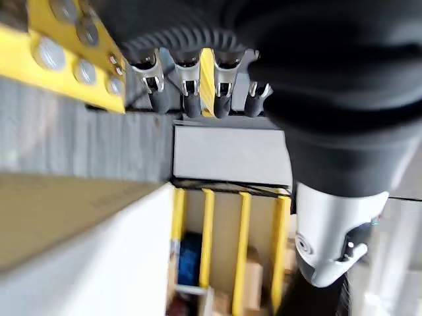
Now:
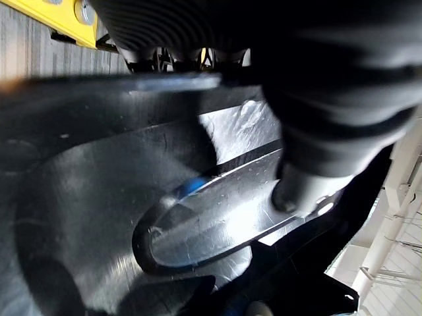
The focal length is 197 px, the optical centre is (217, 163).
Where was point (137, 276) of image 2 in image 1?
out of view
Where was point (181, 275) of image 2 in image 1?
out of view
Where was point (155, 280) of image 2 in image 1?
out of view
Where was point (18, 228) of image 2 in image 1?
out of view
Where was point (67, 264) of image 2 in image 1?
out of view
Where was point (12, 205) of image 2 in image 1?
out of view
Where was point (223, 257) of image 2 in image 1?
out of view
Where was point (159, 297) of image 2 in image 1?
out of view
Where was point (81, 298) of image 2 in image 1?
out of view
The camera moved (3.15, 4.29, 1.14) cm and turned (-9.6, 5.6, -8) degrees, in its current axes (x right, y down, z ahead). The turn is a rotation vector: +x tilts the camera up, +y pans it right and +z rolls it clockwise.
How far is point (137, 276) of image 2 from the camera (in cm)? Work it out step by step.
In image 1: out of view, so can't triangulate
Depth ≈ 12.7 cm
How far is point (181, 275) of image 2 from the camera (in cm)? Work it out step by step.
In image 1: out of view, so can't triangulate
Depth ≈ 15.2 cm
